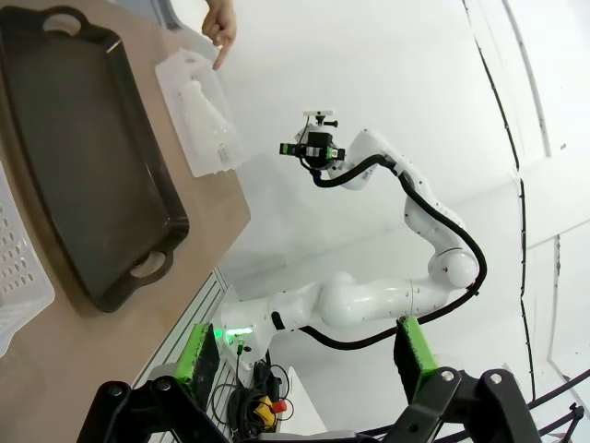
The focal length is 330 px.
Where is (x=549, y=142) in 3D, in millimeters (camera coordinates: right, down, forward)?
(1425, -463, 1443)

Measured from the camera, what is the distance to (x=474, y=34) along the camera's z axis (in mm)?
1335

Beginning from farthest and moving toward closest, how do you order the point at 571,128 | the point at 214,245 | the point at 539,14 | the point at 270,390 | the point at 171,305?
the point at 571,128
the point at 539,14
the point at 270,390
the point at 214,245
the point at 171,305

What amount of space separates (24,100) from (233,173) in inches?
27.50

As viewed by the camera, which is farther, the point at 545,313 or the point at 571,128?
the point at 545,313

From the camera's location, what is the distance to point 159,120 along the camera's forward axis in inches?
24.35

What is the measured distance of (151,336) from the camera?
418mm

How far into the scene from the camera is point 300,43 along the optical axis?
4.744ft

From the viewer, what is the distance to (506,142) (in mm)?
1488

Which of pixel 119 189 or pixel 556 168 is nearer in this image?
pixel 119 189

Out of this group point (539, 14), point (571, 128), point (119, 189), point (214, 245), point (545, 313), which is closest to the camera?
point (119, 189)

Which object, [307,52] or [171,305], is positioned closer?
[171,305]

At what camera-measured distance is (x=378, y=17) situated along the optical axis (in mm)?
1368

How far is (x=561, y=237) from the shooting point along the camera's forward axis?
5.254 ft

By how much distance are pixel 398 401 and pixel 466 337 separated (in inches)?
26.52

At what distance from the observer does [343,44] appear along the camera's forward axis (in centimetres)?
143.3

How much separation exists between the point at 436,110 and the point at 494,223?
0.71 m

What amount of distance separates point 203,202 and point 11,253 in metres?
0.52

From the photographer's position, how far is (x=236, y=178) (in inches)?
38.46

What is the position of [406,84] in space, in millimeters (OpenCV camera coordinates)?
(544, -686, 1473)

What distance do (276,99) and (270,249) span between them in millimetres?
816

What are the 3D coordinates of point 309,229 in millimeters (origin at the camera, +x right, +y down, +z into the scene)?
(82, 20, 1813)

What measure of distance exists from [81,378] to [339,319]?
2.199 feet
